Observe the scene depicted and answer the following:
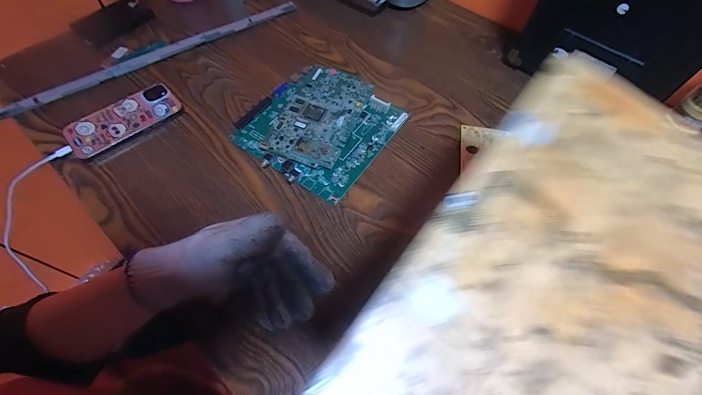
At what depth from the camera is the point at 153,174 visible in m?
0.453

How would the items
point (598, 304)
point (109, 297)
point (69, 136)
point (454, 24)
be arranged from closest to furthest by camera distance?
point (598, 304) → point (109, 297) → point (69, 136) → point (454, 24)

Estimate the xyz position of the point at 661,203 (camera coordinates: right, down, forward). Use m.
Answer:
(0.211, 0.004, 0.223)

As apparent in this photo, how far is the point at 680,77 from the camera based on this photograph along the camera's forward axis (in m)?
0.402

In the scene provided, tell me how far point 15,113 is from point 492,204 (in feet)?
2.203

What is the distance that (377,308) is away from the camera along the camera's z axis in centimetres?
18.8

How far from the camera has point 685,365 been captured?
0.190 meters

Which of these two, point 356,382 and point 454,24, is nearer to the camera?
point 356,382

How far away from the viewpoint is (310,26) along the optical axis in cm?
60.6

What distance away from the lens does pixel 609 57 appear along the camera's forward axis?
43.4cm

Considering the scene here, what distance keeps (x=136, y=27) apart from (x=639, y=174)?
0.769m

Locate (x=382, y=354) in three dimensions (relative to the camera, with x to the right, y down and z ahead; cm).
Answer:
(1.8, 8.6, 18.0)

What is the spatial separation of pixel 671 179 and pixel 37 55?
884mm

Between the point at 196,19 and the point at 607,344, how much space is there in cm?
83.2

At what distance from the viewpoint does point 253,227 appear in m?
0.247

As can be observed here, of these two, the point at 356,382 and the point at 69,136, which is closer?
the point at 356,382

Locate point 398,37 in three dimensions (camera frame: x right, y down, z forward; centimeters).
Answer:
(8.9, -29.7, 60.8)

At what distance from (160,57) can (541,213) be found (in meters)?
0.610

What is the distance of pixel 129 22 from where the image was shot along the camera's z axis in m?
0.607

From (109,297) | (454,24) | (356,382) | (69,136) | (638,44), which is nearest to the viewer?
(356,382)

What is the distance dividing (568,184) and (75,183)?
553mm

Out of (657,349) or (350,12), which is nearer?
(657,349)

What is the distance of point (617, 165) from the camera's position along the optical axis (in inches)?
9.05
